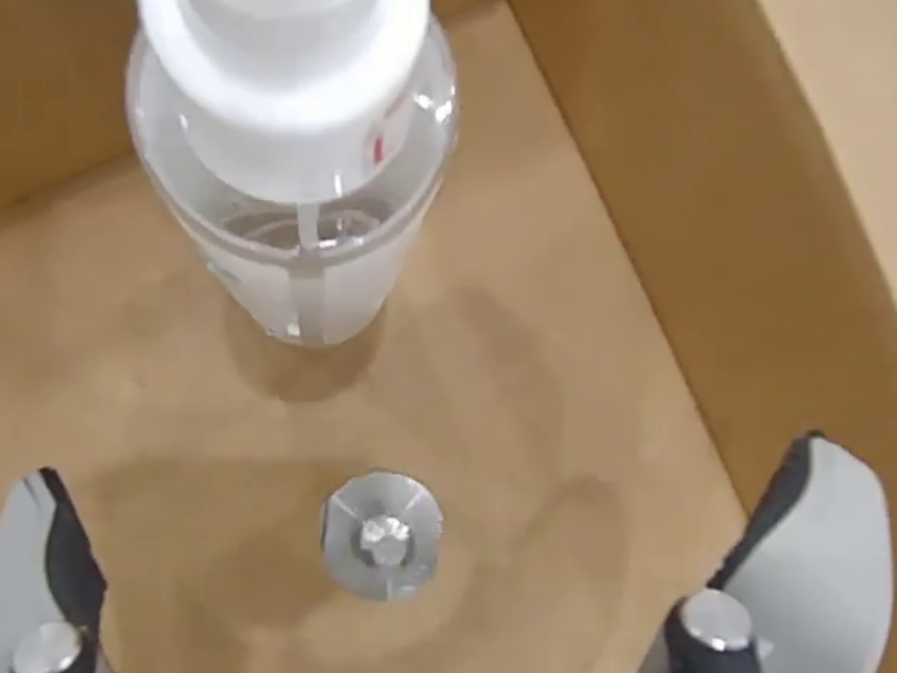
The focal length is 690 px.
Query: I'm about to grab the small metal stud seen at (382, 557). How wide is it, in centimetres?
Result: Around 3.1 centimetres.
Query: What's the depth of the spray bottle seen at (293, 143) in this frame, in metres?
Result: Around 0.066 metres.
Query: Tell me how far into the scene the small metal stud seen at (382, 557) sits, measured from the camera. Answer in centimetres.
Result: Around 17.7 centimetres.
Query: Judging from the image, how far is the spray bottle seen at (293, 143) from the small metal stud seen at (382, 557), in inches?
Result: Around 5.0 inches.
